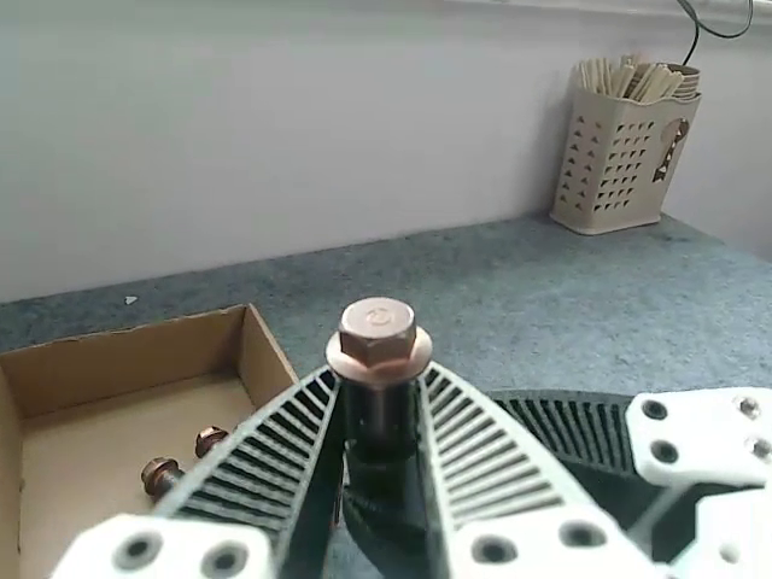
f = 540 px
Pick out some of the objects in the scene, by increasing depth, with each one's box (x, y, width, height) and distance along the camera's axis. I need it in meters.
cardboard box: [0, 305, 297, 274], 0.335 m
beige plastic basket: [550, 87, 151, 148], 0.604 m

